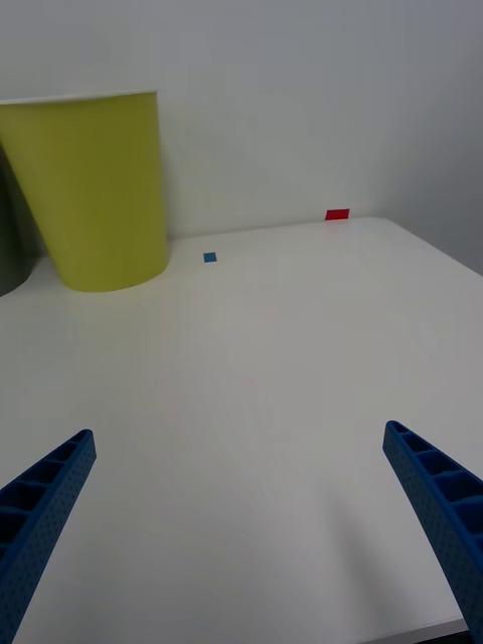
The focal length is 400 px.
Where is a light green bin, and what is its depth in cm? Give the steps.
Location: (100, 191)
Endpoints: (76, 99), (90, 291)
Span in the image = √((90 − 76)² + (291 − 99)²) = 193 px
Physical span ≈ 23.3 cm
Distance from the camera = focal length × physical span ÷ span in the image = 400 × 23.3 ÷ 193 = 48.3 cm
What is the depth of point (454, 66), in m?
0.599
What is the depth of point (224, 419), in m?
0.318
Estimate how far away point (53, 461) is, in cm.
13.8
